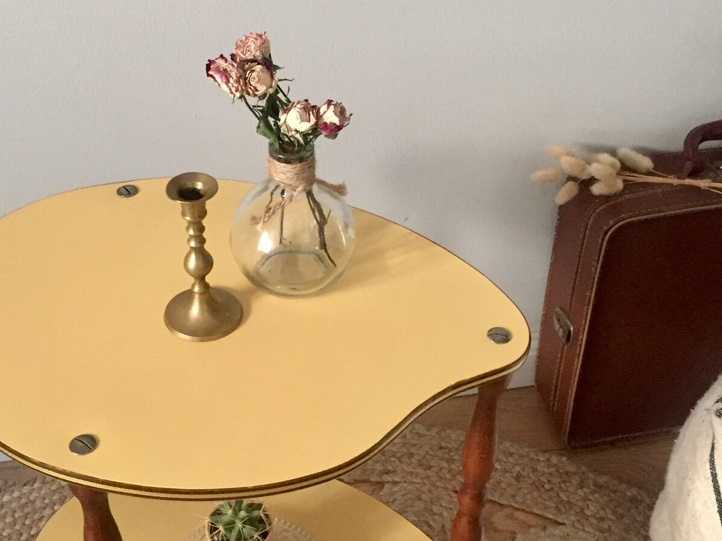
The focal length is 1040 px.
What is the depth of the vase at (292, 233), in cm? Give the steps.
Edge pixels: (293, 161), (292, 297)
Actual size ≈ 10.0 cm
Apparent size = √((293 - 292)² + (297 - 161)²) = 136 px
Depth = focal length · actual size / apparent size = 1040 · 10.0 / 136 = 76.5 cm
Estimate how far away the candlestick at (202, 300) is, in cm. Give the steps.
Edge pixels: (202, 173), (202, 341)
Actual size ≈ 11.8 cm
Apparent size = 341 - 173 = 168 px
Depth = focal length · actual size / apparent size = 1040 · 11.8 / 168 = 73.0 cm
